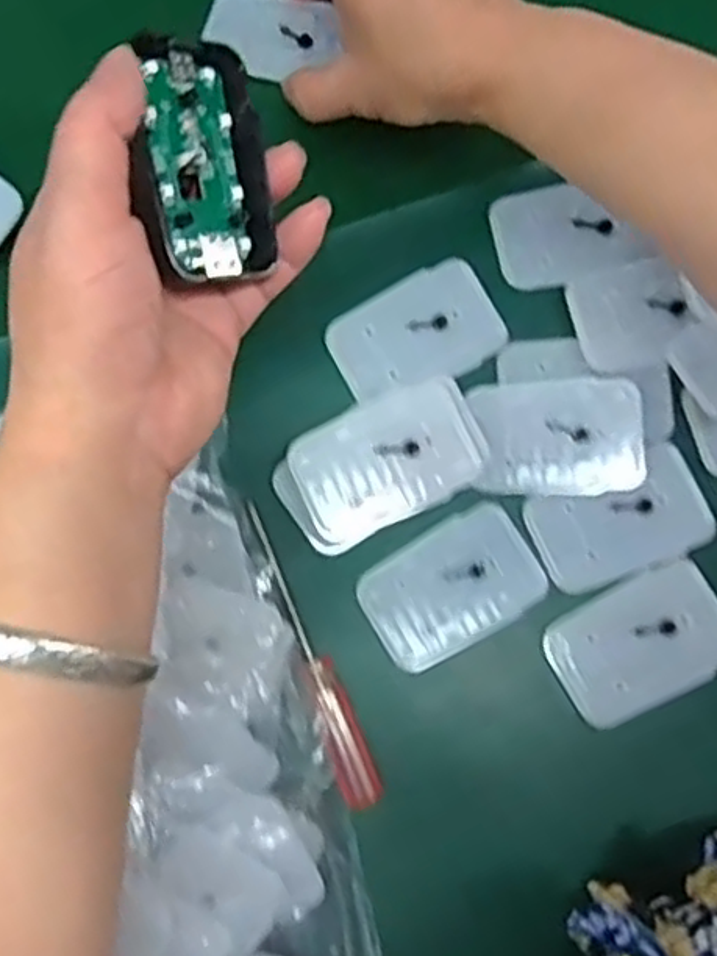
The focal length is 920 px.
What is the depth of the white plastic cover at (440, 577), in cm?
37.1
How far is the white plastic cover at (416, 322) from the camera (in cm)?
39.1
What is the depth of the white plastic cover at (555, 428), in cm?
37.5
